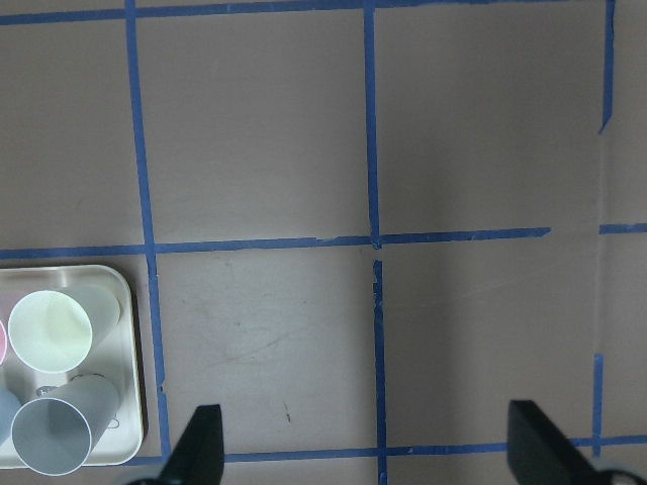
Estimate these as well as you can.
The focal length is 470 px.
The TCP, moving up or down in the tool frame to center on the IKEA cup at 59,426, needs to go 155 mm down.
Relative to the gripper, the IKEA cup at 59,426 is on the left.
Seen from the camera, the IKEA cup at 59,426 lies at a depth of 462 mm.
